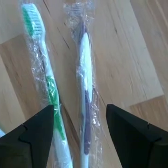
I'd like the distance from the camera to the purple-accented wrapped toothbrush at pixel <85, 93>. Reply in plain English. It's about 134 millimeters away.
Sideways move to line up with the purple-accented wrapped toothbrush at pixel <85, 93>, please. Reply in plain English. For the purple-accented wrapped toothbrush at pixel <85, 93>: 4 millimeters right.
